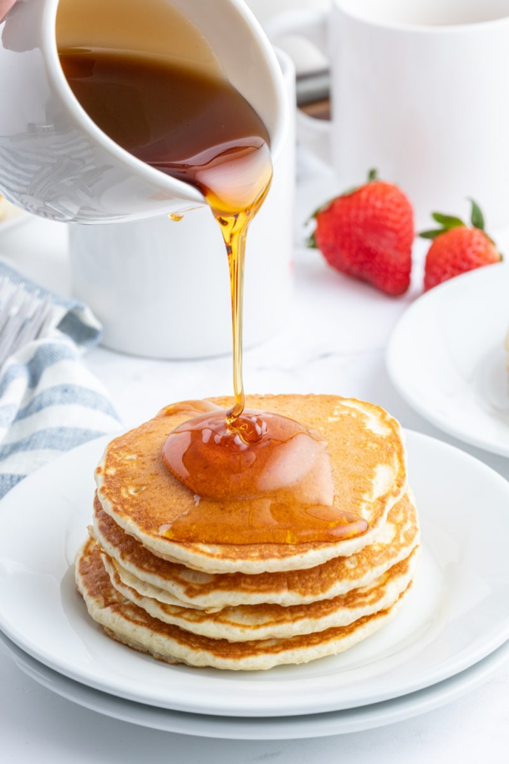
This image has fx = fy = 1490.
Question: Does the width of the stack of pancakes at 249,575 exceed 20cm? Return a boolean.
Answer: False

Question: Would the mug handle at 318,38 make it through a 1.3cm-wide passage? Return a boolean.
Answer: False

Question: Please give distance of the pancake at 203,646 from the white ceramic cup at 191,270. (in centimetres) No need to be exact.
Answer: Approximately 20cm.

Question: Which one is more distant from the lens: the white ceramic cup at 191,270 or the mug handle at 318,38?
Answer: The mug handle.

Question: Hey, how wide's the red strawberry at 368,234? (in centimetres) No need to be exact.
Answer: Approximately 4cm.

